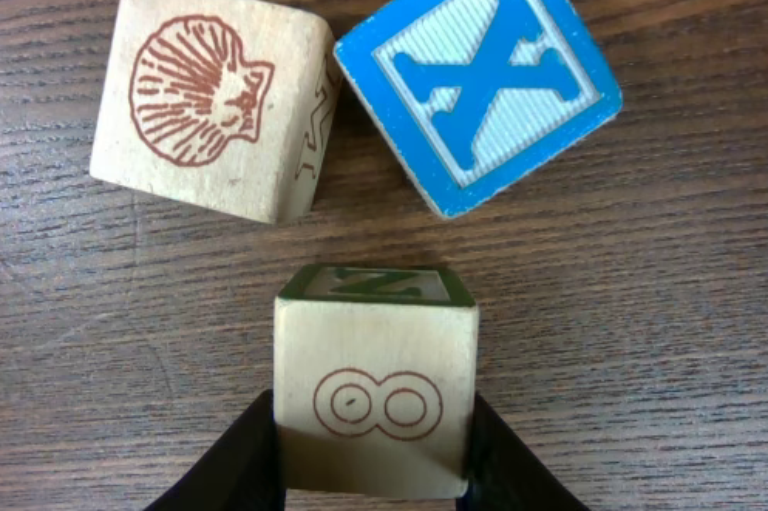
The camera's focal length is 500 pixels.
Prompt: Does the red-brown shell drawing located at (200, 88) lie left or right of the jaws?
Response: left

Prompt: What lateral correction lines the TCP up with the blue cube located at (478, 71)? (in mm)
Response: 14 right

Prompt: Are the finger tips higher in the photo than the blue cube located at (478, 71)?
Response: no

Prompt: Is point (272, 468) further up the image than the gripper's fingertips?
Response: no

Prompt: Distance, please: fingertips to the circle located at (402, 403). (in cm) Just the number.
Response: 2.0

